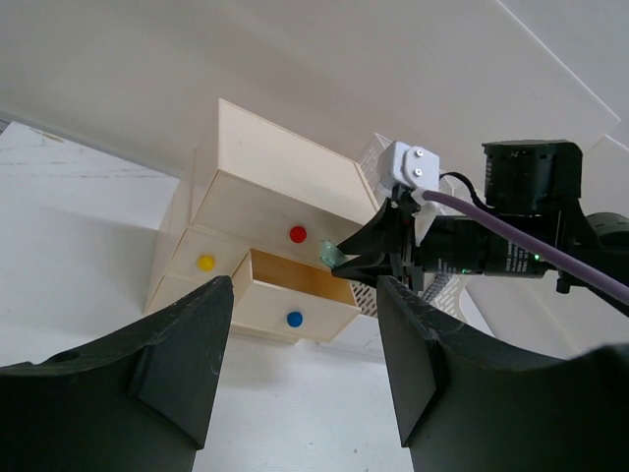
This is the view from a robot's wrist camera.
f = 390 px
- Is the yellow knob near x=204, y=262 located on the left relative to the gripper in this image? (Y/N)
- Y
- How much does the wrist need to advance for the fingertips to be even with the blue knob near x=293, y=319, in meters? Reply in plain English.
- The gripper's remaining advance to be level with the blue knob near x=293, y=319 is 0.132m.
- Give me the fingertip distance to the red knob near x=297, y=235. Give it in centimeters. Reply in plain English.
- Measured at the fingertips, my distance to the red knob near x=297, y=235 is 28.5cm.
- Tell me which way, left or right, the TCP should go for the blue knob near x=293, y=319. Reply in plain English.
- The blue knob near x=293, y=319 lies to the gripper's left.
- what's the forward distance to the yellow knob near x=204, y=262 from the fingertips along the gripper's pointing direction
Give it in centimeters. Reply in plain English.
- Along where the gripper points, the separation between its tips and the yellow knob near x=204, y=262 is 17.6cm.
